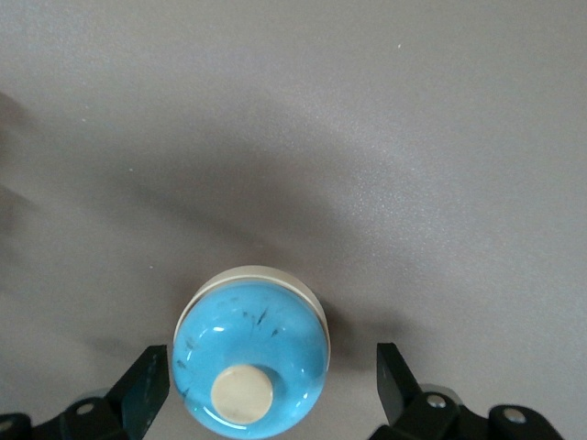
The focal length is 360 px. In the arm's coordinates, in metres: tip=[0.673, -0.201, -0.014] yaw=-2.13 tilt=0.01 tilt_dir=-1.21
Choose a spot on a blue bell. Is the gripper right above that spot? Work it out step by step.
Blue bell: at (253, 362)
Going straight down, the gripper lands at: (272, 350)
Gap right in the picture ≈ -0.003 m
Gap up in the picture ≈ 0.018 m, after correcting for the viewing angle (in raw pixels, the point is below the landing spot)
Picture right, in the arm's axes = (cos(yaw), sin(yaw)) = (cos(-2.13), sin(-2.13)) = (-0.531, -0.848)
Picture up, in the arm's axes = (-sin(yaw), cos(yaw)) = (0.848, -0.531)
Move = gap right * picture right + gap up * picture up = -0.003 * (-0.531, -0.848) + 0.018 * (0.848, -0.531) = (0.017, -0.007) m
Target = tip + move = (0.673, -0.201) + (0.017, -0.007) = (0.690, -0.208) m
Length of the move = sqrt(0.017^2 + (-0.007)^2) = 0.018 m
Lined up (within 0.02 m)? 0.018 < 0.02, so yes
